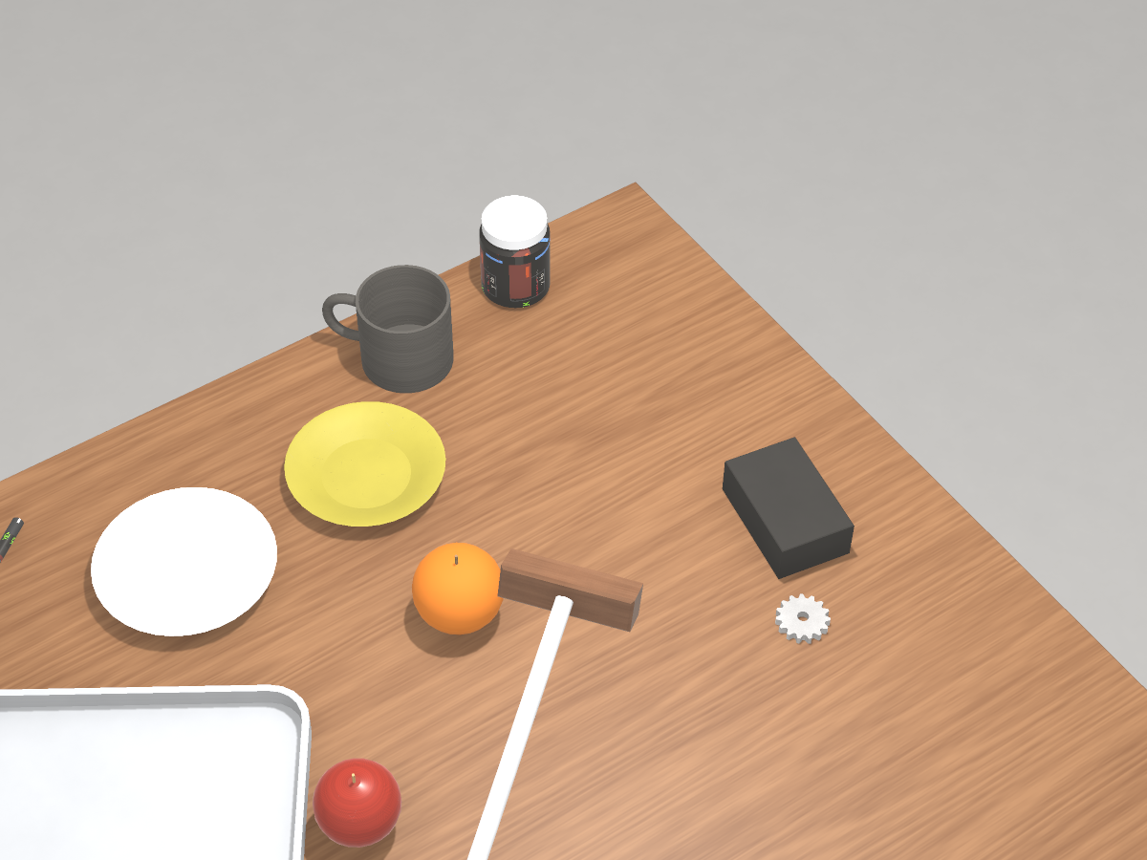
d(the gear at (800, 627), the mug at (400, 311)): 50cm
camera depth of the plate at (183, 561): 182cm
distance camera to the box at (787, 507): 181cm
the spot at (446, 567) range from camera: 173cm
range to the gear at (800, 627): 177cm
